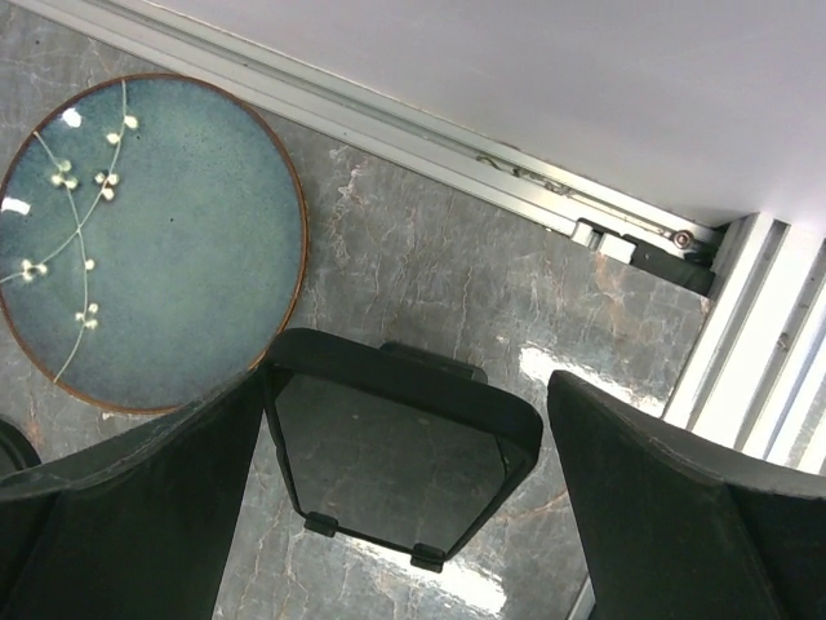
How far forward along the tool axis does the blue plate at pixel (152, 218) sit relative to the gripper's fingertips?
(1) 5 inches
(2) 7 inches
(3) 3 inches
2
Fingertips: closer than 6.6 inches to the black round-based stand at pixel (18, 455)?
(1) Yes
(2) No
2
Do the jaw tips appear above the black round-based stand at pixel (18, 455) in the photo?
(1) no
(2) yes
2
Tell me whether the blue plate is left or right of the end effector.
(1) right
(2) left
2
